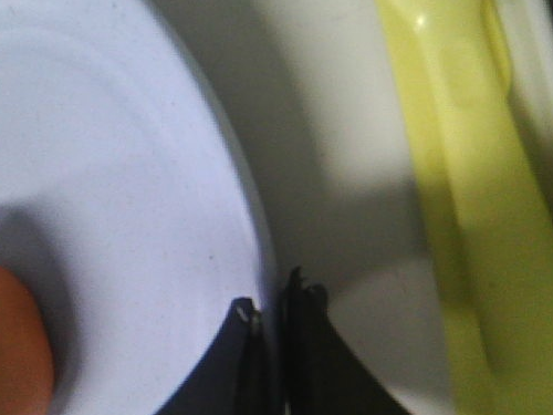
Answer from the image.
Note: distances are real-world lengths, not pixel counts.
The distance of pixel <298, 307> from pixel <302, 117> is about 52 mm.
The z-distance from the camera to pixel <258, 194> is 144 mm.
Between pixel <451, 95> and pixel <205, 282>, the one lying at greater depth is pixel <205, 282>.
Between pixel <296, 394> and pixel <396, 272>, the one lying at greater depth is pixel <396, 272>.
